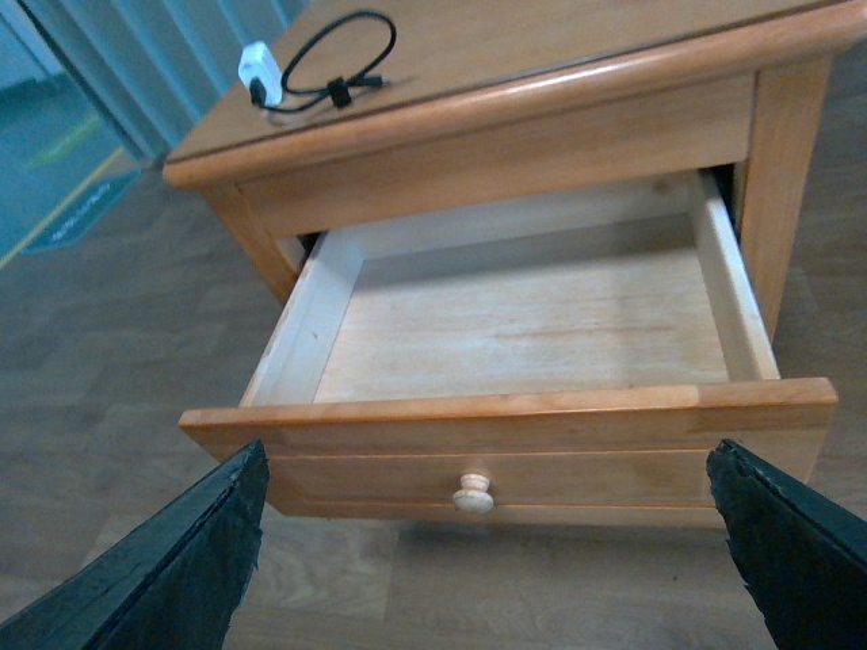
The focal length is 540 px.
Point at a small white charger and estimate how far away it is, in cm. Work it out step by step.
Position in the image: (258, 64)
Opposite edges: (244, 84), (278, 67)
Span in the image = sqrt((278 - 244)^2 + (84 - 67)^2) = 38 px
Actual span: about 3.1 cm
Depth = focal length * actual span / span in the image = 540 * 3.1 / 38 = 44.1 cm
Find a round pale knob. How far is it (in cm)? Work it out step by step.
Position in the image: (474, 500)
Opposite edges: (473, 474), (473, 512)
Span in the image = 512 - 474 = 38 px
Actual span: about 2.2 cm
Depth = focal length * actual span / span in the image = 540 * 2.2 / 38 = 31.3 cm
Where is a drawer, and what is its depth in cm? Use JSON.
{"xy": [561, 345], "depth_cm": 43.2}
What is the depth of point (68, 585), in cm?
6.5
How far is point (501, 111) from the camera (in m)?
0.342
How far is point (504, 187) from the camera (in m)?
0.395
